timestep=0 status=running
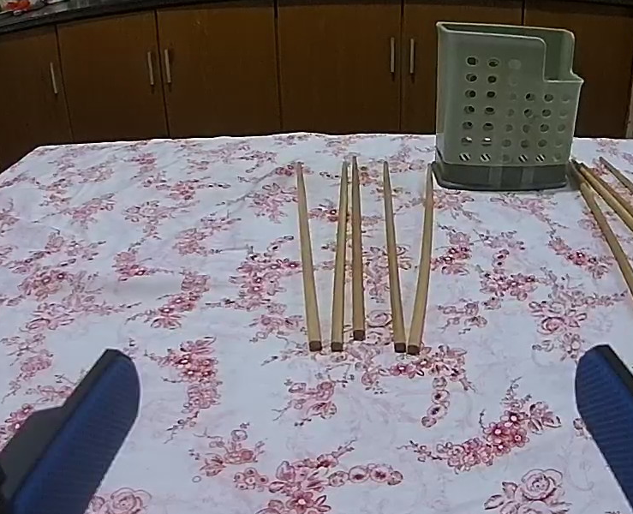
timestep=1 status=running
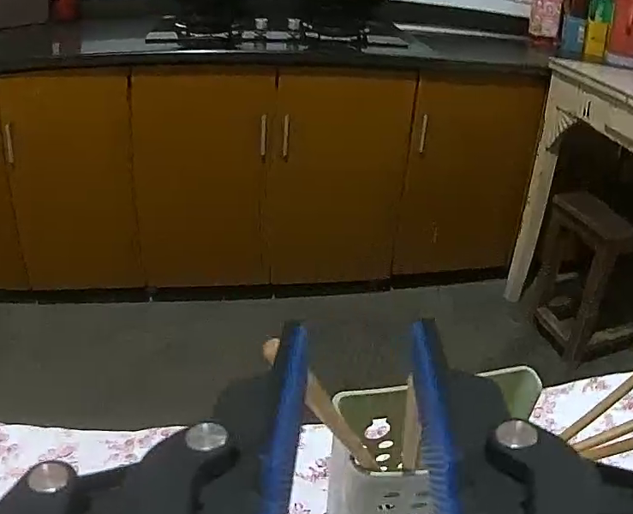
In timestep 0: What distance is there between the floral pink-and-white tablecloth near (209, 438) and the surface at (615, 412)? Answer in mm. About 196 mm.
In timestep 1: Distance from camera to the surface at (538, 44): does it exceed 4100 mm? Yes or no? No.
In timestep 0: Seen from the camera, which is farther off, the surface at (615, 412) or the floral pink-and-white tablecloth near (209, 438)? The floral pink-and-white tablecloth near (209, 438).
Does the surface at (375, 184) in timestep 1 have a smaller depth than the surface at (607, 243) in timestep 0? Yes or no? No.
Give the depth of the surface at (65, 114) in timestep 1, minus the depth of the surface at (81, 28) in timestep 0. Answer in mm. -260 mm.
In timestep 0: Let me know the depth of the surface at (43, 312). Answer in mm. About 329 mm.
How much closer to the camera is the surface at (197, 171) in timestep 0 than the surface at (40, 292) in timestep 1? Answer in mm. 1020 mm.
